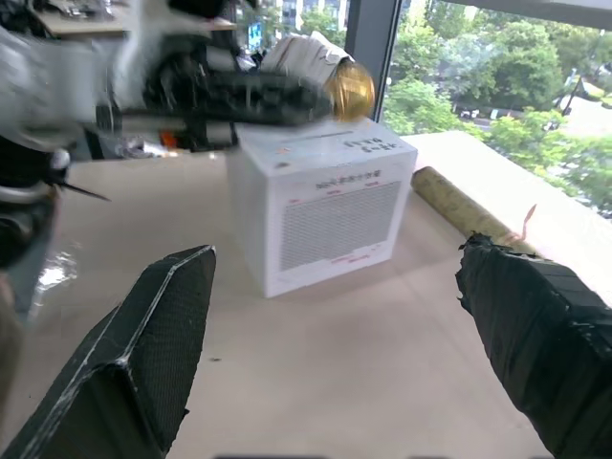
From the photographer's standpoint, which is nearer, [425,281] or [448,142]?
[425,281]

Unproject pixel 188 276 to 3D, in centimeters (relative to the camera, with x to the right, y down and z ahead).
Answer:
(-2.4, 1.0, 8.2)

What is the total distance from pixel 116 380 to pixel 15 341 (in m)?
0.36

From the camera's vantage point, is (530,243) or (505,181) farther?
(505,181)

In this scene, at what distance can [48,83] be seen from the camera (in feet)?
0.74

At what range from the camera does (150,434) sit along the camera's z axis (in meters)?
0.07

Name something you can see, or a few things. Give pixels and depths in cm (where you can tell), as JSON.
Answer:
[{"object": "white box", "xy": [316, 209], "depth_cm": 34.9}, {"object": "held coin", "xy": [350, 91]}]

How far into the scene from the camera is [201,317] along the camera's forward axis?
9.0 cm

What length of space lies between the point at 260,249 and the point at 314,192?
0.249 feet

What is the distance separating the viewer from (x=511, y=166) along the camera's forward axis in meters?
0.67

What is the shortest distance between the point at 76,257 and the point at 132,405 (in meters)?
0.42

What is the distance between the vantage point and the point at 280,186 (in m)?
0.32

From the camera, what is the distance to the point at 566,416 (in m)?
0.07

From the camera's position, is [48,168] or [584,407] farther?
[48,168]

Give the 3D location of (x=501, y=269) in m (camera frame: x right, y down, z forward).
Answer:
(0.045, 0.009, 0.083)

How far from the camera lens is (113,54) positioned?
0.22m

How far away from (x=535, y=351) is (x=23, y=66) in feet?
0.92

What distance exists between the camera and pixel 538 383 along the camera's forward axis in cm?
7.0
